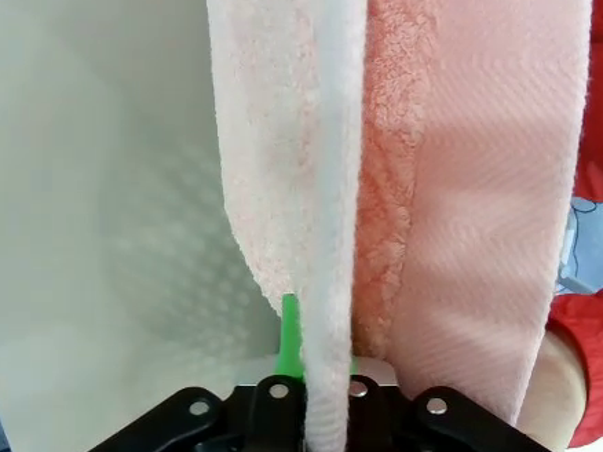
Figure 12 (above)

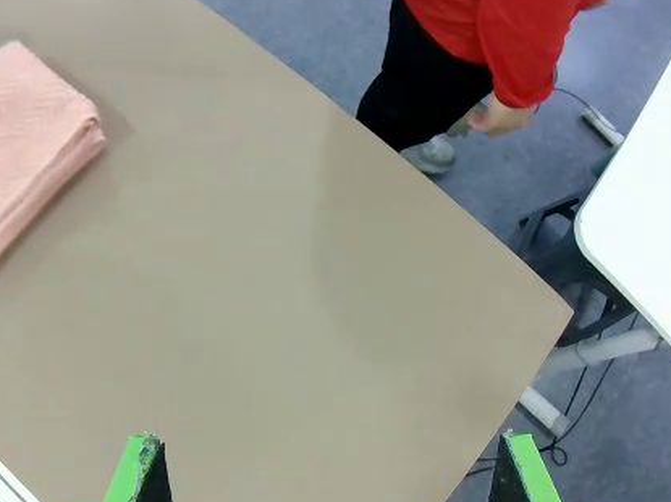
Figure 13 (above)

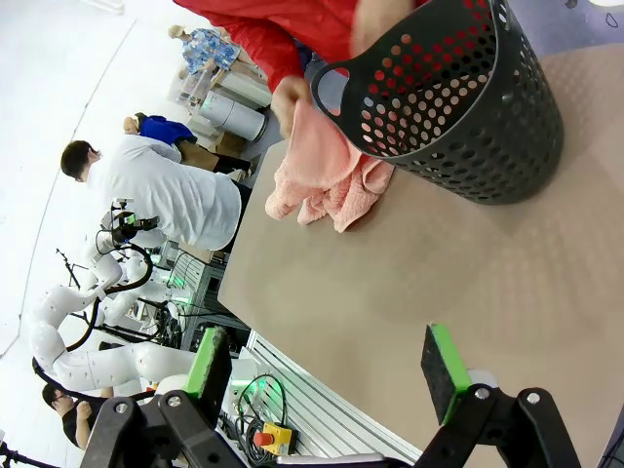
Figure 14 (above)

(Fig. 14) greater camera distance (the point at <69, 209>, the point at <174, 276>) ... the point at <69, 209>
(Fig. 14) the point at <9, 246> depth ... 2.726 m
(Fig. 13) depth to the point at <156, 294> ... 0.635 m
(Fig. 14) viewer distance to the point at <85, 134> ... 3.114 m
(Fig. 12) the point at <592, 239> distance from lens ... 1.934 m
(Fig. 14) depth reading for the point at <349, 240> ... 0.687 m
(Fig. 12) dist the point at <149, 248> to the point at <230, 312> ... 0.112 m
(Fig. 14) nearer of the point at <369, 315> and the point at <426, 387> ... the point at <426, 387>
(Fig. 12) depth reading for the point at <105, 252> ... 0.465 m
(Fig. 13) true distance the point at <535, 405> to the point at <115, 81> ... 1.394 m
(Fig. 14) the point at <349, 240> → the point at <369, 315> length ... 0.169 m
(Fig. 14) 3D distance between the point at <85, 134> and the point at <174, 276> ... 2.009 m
